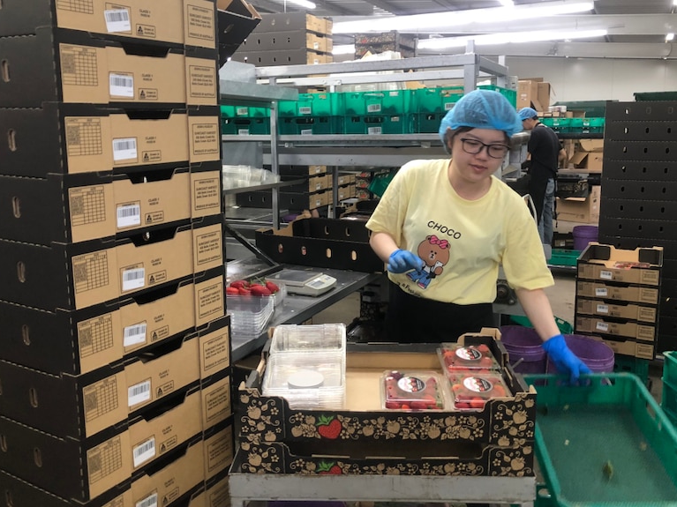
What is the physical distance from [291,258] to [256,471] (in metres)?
1.96

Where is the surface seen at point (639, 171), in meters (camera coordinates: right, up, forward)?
(1.86, 0.51, 3.66)

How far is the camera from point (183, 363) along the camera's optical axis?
5.02 ft

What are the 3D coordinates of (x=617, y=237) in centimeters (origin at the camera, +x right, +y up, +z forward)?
(180, 10, 382)

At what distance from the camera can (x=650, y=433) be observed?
1368mm

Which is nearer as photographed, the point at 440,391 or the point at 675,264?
the point at 440,391

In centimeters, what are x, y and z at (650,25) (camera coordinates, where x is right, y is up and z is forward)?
(522, 383, 993)

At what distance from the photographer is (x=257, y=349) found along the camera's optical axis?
2.12 m

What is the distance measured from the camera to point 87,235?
4.08 ft

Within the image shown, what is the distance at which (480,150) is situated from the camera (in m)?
1.78

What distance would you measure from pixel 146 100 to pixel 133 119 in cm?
5

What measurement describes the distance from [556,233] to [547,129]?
1.37 m

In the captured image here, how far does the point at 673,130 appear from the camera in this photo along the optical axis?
139 inches

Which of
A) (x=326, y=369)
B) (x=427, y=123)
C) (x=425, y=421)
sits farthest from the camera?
(x=427, y=123)

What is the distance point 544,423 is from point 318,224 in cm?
218

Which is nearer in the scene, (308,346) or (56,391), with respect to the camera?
(56,391)

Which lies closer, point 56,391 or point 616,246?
point 56,391

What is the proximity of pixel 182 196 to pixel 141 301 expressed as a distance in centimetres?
28

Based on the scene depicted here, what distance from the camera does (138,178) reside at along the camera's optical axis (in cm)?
139

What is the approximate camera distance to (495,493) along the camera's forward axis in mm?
1173

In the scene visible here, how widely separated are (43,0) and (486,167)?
3.96ft

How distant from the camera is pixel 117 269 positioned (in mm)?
1320

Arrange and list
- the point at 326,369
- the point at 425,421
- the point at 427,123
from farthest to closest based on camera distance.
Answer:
1. the point at 427,123
2. the point at 326,369
3. the point at 425,421
